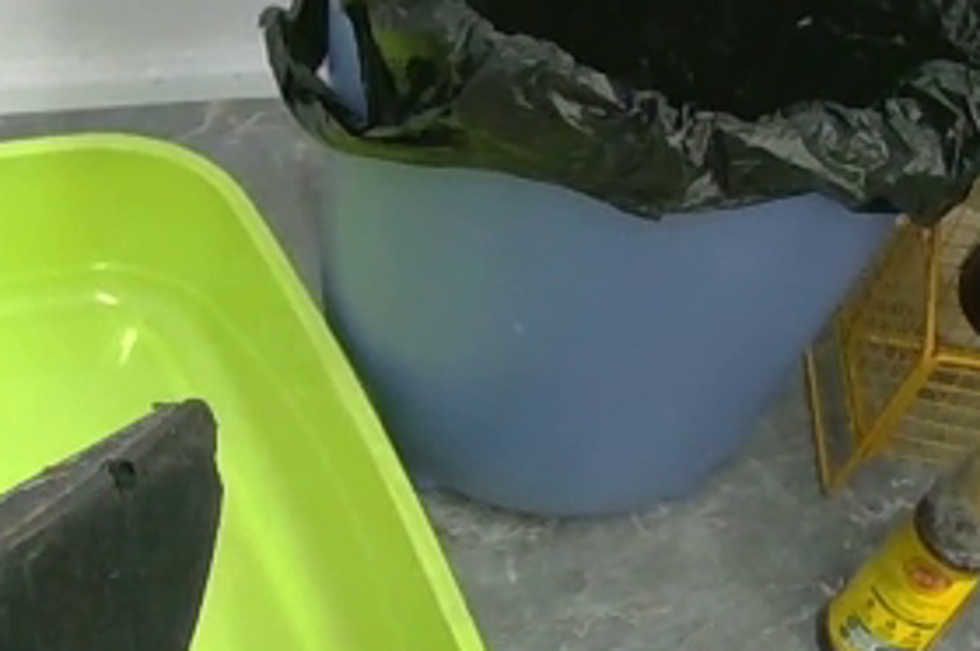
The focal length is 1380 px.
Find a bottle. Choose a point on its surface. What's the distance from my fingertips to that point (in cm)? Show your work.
Where the fingertips would meet: at (605, 439), depth ≈ 14.9 cm
Bottle: at (943, 551), depth ≈ 50.8 cm
Ahead = object depth - fingertip depth = 50.8 - 14.9 = 35.9 cm
Right of the fingertips ≈ 11.9 cm
Down from the fingertips ≈ 8.9 cm
Total distance = √(ahead² + right² + down²) = √(35.9² + 11.9² + 8.9²) = 38.9 cm
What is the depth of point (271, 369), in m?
0.562
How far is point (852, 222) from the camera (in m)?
0.440
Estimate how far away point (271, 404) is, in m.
0.568
